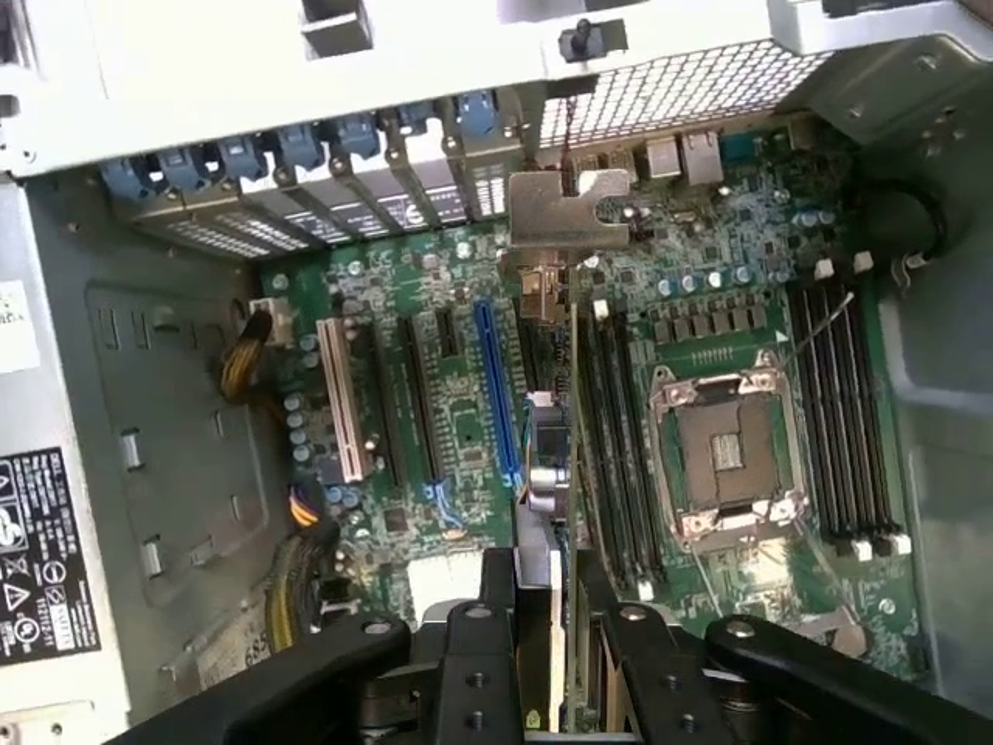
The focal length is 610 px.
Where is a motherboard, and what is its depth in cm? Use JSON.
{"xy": [725, 508], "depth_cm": 32.4}
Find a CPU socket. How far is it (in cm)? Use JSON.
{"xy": [725, 449], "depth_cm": 32.4}
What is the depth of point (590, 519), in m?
0.325
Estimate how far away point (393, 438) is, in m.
0.325
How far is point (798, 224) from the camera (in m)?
0.317
